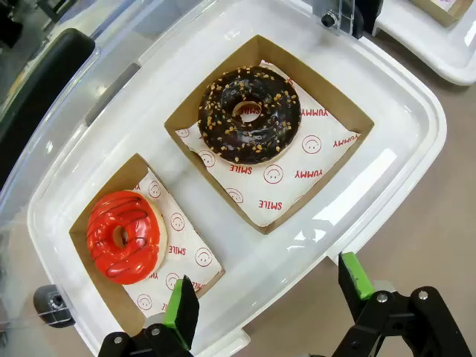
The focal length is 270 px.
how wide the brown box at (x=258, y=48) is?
145 mm
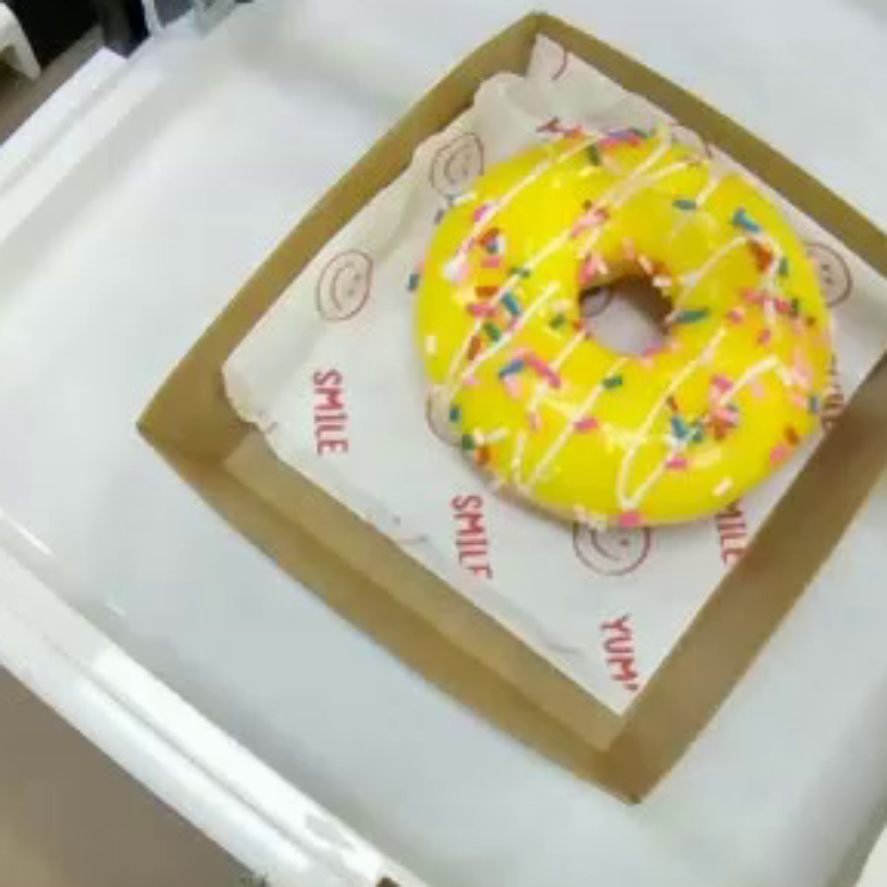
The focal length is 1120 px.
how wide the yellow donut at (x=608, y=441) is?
91 mm
